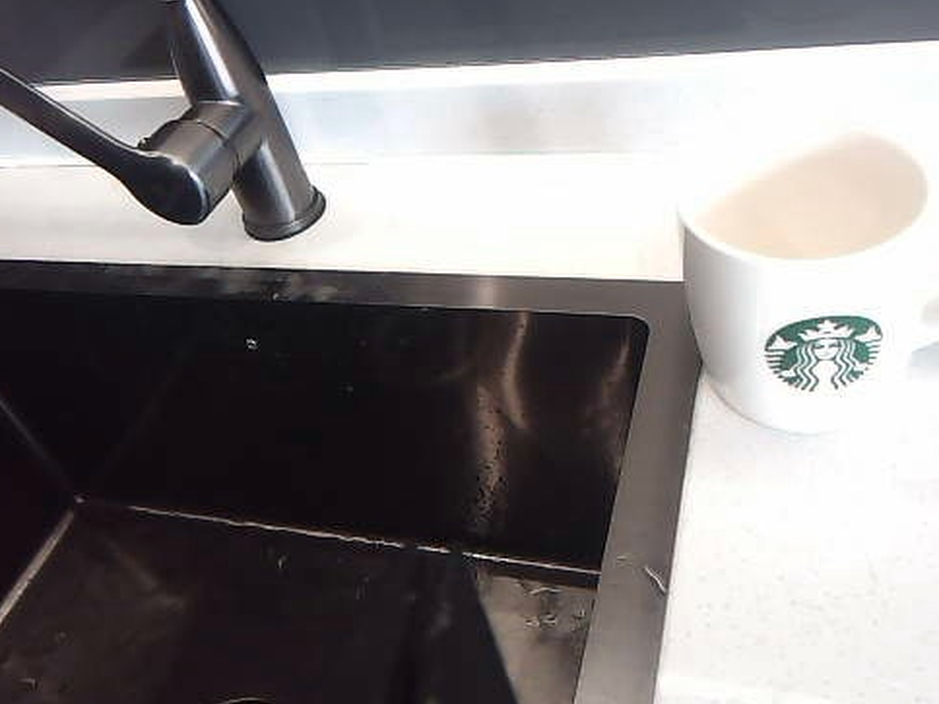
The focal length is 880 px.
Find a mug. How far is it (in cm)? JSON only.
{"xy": [800, 305], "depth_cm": 28.9}
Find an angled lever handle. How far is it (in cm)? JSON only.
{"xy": [183, 169], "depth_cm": 41.7}
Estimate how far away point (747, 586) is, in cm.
29.5
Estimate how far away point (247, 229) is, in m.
0.51
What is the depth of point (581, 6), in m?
0.47
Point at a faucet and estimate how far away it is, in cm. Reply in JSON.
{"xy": [229, 140], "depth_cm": 44.6}
